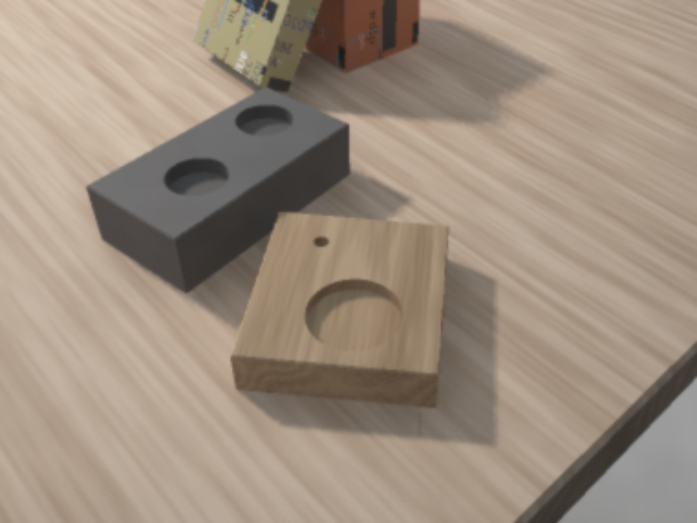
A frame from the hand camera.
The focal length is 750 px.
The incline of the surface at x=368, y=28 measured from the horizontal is 90 degrees.
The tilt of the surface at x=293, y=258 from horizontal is 0 degrees.
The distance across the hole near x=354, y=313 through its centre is 3 centimeters.
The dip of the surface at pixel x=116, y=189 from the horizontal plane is 1 degree.
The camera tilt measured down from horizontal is 43 degrees.
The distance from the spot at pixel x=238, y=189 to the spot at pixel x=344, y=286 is 5 centimeters.
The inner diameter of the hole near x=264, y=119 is 2 centimeters.
